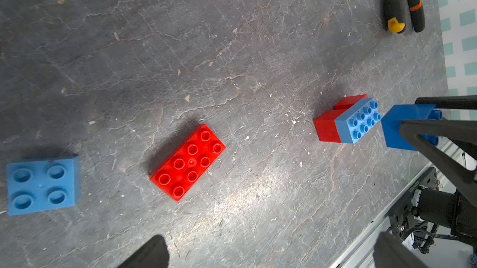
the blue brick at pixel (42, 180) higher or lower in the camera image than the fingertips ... higher
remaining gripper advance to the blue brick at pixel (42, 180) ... 5 centimeters
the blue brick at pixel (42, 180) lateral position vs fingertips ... left by 15 centimeters
